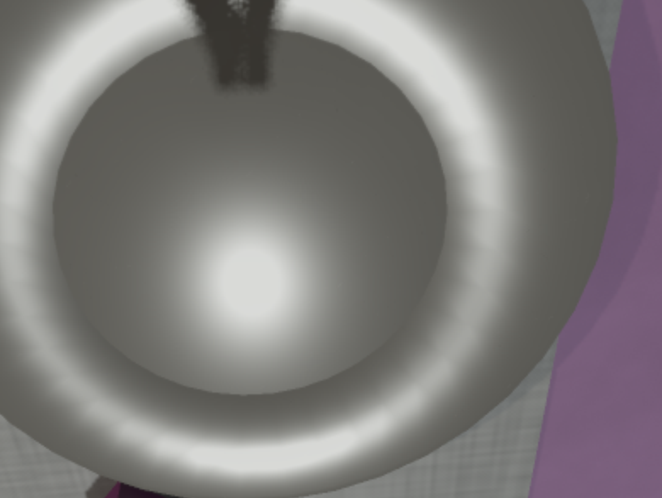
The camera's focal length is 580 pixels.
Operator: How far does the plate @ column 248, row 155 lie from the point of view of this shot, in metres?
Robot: Approximately 0.202 metres.
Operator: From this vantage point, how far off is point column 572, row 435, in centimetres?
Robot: Approximately 29.2 centimetres.
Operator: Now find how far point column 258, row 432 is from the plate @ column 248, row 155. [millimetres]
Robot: Approximately 121 millimetres.
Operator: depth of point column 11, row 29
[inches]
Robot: Approximately 6.5 inches.
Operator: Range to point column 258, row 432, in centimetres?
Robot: Approximately 24.8 centimetres.
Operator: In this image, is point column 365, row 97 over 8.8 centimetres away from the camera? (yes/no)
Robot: Yes.
